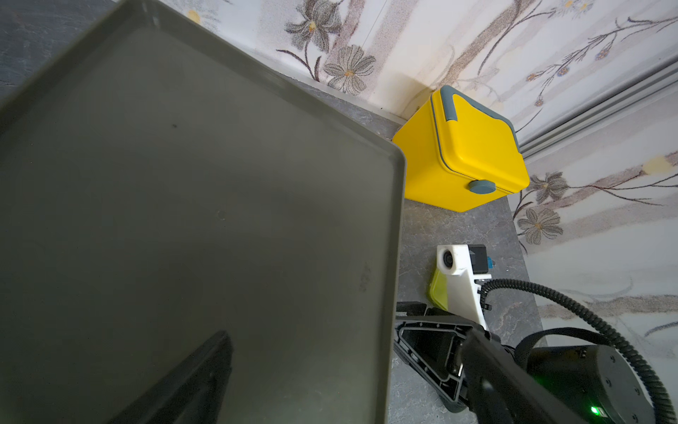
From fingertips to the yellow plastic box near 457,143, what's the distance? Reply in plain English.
From the end effector fingertips to the yellow plastic box near 457,143 it is 0.365 m.
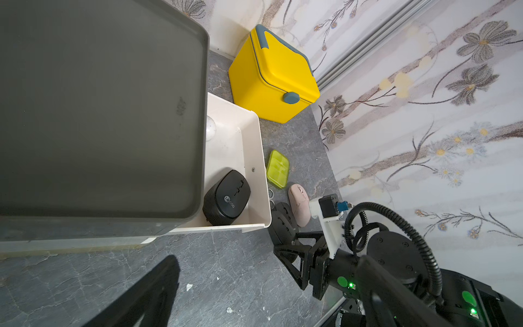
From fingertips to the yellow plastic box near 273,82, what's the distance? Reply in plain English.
From the end effector fingertips to the yellow plastic box near 273,82 it is 0.399 m.
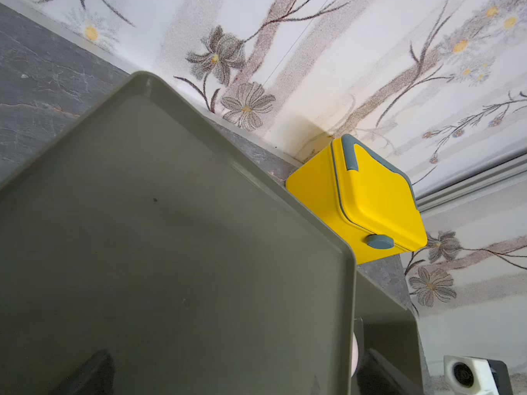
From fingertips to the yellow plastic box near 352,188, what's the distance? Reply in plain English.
From the end effector fingertips to the yellow plastic box near 352,188 it is 0.361 m.
